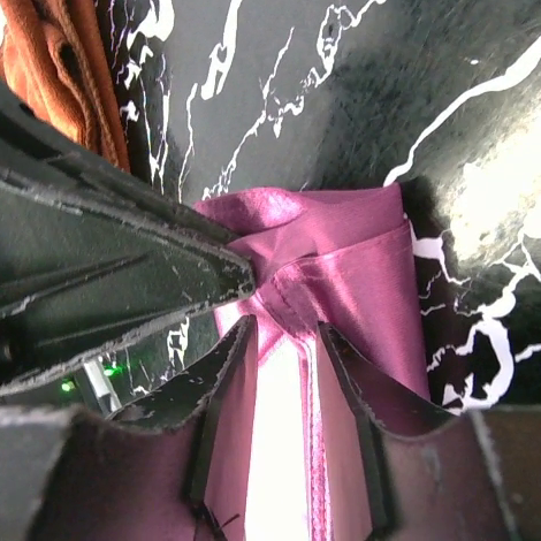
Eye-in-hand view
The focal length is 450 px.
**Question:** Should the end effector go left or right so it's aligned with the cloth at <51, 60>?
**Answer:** Left.

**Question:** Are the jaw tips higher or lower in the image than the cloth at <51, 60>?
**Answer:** Lower.

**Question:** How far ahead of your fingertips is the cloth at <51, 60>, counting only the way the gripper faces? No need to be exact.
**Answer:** About 6 inches.

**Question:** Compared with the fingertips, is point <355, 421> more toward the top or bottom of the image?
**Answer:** Bottom.

